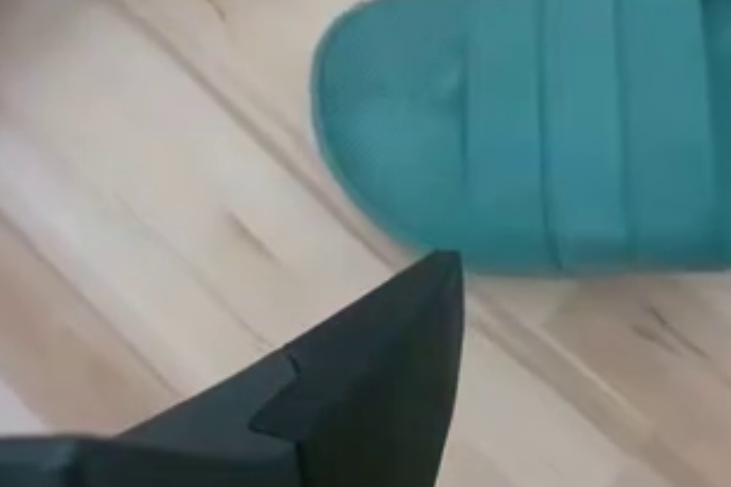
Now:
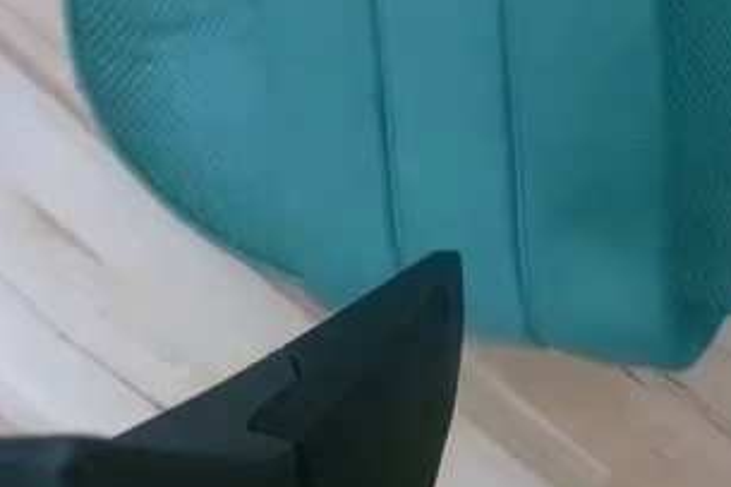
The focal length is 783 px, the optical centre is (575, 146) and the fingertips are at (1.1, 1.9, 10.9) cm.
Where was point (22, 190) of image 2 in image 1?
[228, 209]
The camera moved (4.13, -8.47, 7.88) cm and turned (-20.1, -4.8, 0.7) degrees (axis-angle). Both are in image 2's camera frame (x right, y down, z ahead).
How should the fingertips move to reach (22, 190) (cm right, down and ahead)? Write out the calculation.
Match in image 1: (228, 209)
Lens distortion: small
Corrected for the turn = (228, 209) rotated by (20.1, 4.8, -0.7) degrees = (294, -65)
Disparity in x = 294 - 22 = 272 px
Pixels from centre = 294 - 575 = -281 px
Depth = (focal length * move right - pixels from centre * move ahead) / disparity = (783 * 4.13 - (-281) * 7.88) / 272 = (3233.79 - (-2214.28)) / 272 = 5448.07 / 272 = 20.0 cm
Right of the camera ≈ -14.3 cm
Down from the camera ≈ 1.1 cm
From the fingertips = (right, down, depth) - fingertips = (-14.3, 1.1, 20.0) - (1.1, 1.9, 10.9) = (-15.4, -0.8, 9.1) cm
Between the fingers? no
